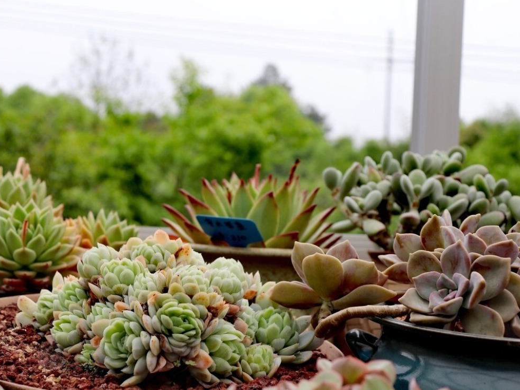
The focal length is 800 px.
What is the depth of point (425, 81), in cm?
98.6
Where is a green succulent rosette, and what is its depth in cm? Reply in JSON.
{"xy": [21, 249], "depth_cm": 69.8}
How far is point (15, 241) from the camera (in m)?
0.703
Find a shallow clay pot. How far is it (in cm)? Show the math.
Location: (255, 259)
Opposite edges: (190, 244), (294, 270)
Span in pixels = sqrt((294 - 190)^2 + (270 - 244)^2) = 107 px
Physical span ≈ 9.3 cm
Depth = focal length * physical span / span in pixels = 800 * 9.3 / 107 = 69.5 cm
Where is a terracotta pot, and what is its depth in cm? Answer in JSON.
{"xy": [6, 301], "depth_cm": 66.2}
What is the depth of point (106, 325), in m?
0.523
